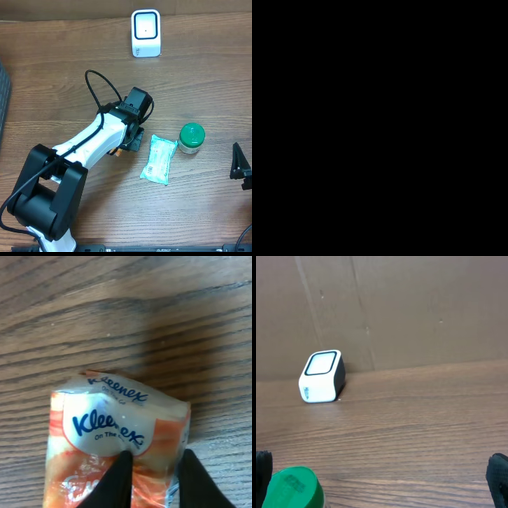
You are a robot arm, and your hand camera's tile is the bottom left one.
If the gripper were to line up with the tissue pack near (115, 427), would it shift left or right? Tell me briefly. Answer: The tissue pack near (115, 427)? left.
